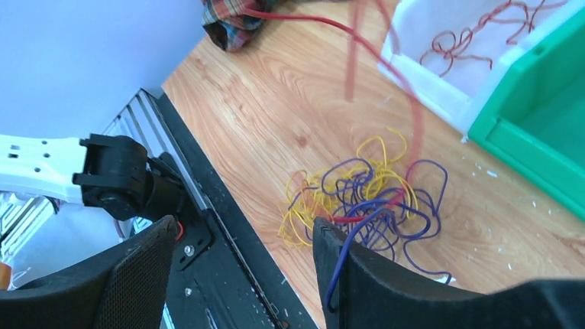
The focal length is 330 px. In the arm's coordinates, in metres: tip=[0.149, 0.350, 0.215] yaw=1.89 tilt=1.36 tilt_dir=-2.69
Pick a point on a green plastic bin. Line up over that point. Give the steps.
Green plastic bin: at (529, 99)
Spot straight below the gripper: (366, 285)
Error right in the picture ≈ 0.157 m
Error up in the picture ≈ 0.127 m
Picture right, in the arm's axes = (cos(yaw), sin(yaw)) = (cos(1.89), sin(1.89)) = (-0.314, 0.949)
Picture up, in the arm's axes = (-sin(yaw), cos(yaw)) = (-0.949, -0.314)
Move = error right · picture right + error up · picture up = 0.157 · (-0.314, 0.949) + 0.127 · (-0.949, -0.314) = (-0.170, 0.109) m
Goal = tip + move = (0.149, 0.350) + (-0.170, 0.109) = (-0.021, 0.459) m
Distance to move = √((-0.170)² + 0.109²) = 0.202 m
Lined up already (within 0.02 m)? 0.202 ≥ 0.02, so no
